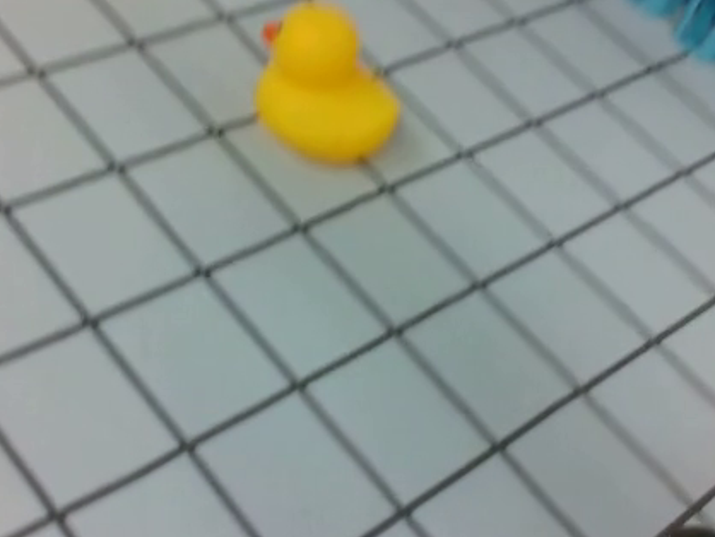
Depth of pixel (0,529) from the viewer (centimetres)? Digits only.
24.6
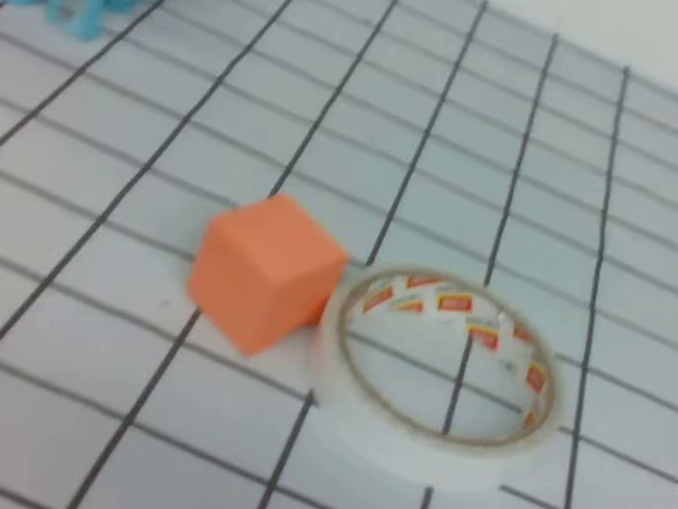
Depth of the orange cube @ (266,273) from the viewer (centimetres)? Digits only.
33.2
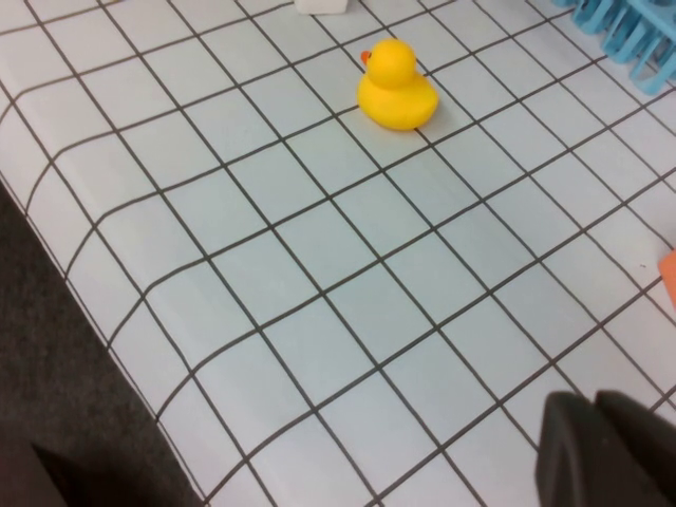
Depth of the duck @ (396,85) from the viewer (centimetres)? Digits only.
37.6
